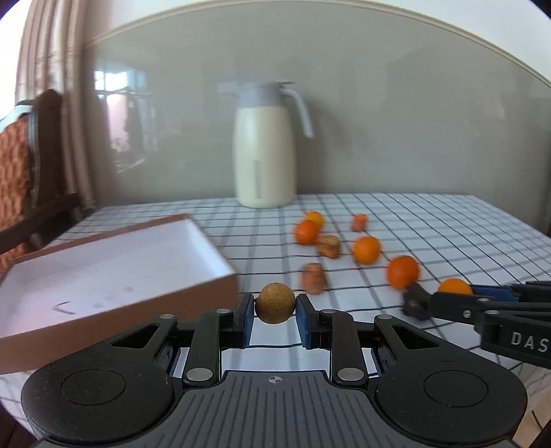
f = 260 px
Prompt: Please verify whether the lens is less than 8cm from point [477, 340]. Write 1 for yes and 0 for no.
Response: 0

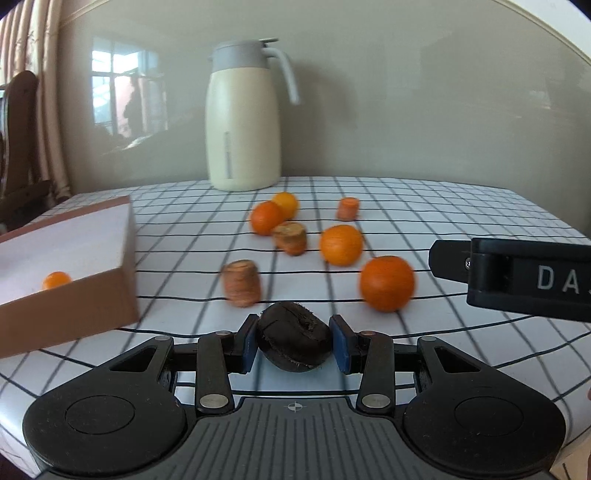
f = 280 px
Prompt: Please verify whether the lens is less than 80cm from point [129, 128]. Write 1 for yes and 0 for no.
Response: 1

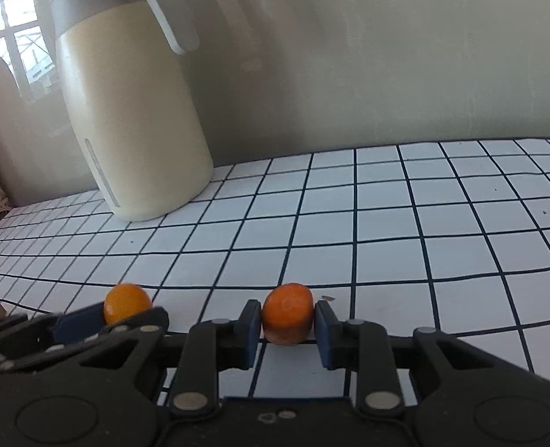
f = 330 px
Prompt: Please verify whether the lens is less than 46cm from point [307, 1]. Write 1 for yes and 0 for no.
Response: 1

